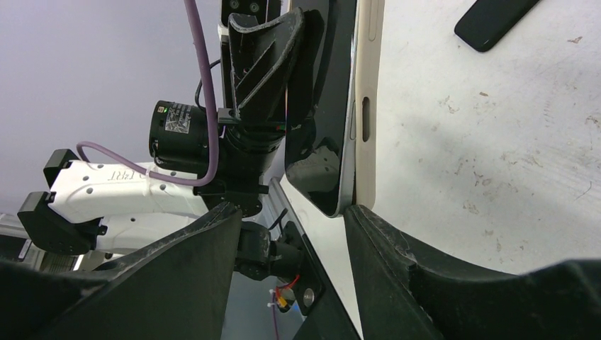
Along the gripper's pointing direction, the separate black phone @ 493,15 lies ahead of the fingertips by 30.8 cm.
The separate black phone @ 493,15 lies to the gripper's right.
